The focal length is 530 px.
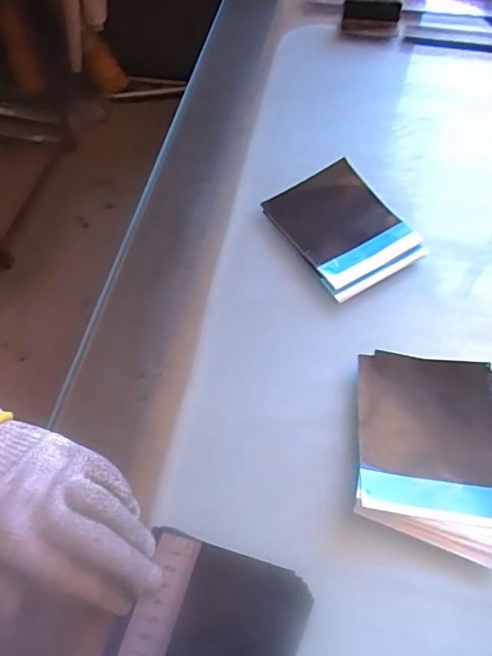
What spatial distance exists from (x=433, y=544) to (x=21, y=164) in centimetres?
180.4

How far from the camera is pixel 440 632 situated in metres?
0.336

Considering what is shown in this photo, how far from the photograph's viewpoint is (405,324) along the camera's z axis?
1.567 ft

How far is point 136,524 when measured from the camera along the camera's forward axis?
1.129 feet

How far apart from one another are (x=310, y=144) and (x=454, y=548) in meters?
0.415

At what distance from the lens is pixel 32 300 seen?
1.439 metres

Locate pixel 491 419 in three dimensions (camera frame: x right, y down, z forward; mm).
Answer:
(187, 70, 401)

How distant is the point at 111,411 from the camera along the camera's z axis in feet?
1.340

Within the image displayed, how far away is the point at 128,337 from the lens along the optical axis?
1.446ft

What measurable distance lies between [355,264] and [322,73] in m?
0.310

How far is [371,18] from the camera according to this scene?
2.313 ft

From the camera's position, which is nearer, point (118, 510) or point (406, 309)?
point (118, 510)

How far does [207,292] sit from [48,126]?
4.973 ft

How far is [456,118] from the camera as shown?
23.91 inches

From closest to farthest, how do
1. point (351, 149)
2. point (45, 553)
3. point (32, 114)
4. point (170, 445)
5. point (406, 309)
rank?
point (45, 553) → point (170, 445) → point (406, 309) → point (351, 149) → point (32, 114)

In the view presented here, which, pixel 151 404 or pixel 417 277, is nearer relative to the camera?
pixel 151 404

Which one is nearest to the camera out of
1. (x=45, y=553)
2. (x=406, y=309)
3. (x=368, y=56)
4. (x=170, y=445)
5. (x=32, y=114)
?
(x=45, y=553)

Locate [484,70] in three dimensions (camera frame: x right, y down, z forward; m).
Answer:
(0.305, -0.329, 0.680)

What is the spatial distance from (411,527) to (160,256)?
304 millimetres

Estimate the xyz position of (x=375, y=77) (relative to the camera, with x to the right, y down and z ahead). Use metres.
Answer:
(0.156, -0.302, 0.640)

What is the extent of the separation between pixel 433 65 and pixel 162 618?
67.6 centimetres

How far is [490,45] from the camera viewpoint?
71.1cm

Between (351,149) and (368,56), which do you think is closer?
(351,149)
